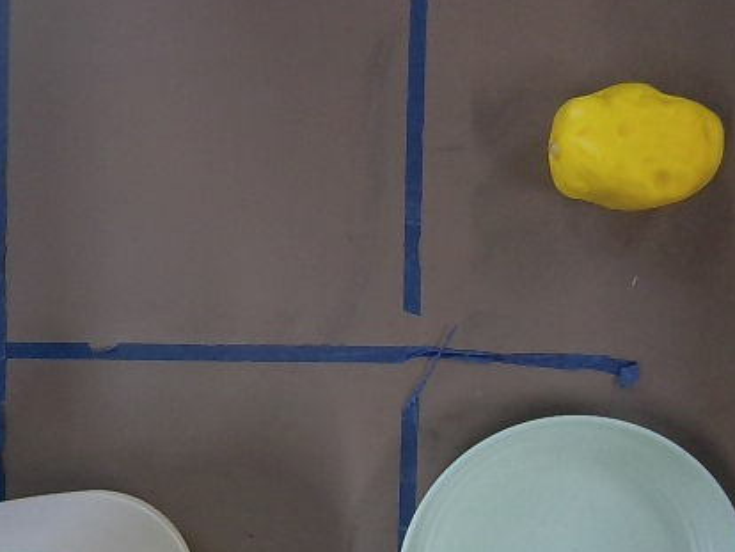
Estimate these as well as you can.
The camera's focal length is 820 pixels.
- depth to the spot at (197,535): 0.475 m
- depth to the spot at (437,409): 0.485 m
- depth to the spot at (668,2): 0.496 m
